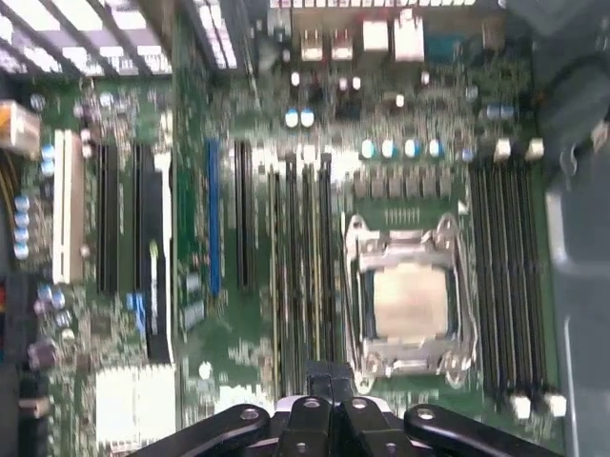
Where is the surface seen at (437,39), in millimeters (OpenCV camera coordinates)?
(83, -120, 230)

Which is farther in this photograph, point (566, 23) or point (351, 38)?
point (351, 38)

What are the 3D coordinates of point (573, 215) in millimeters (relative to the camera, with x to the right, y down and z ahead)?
(158, -11, 219)

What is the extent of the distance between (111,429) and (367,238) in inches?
7.10

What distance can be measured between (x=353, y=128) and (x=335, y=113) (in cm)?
1.4

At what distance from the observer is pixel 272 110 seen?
235 mm

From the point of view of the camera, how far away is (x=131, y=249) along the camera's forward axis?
0.224m

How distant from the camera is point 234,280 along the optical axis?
0.741 feet

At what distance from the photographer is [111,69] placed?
0.223 meters

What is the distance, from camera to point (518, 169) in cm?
23.1

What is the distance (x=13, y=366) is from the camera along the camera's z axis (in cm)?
19.2

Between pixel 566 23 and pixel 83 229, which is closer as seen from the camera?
pixel 566 23

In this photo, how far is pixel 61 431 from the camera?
21.6cm

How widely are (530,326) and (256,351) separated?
166 mm

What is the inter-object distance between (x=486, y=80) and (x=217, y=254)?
202 millimetres

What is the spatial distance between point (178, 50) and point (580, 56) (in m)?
0.204

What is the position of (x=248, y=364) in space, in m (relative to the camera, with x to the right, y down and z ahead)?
(-0.032, 0.077, 0.222)

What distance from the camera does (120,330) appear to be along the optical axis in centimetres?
22.1

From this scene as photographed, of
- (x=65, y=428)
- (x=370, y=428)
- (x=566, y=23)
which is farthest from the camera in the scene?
(x=65, y=428)

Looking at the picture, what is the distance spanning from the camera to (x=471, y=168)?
9.12 inches

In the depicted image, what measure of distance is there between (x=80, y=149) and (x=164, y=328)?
0.437 ft

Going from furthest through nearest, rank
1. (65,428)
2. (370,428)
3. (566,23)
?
(65,428) > (566,23) > (370,428)

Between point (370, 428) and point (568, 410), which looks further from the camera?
point (568, 410)
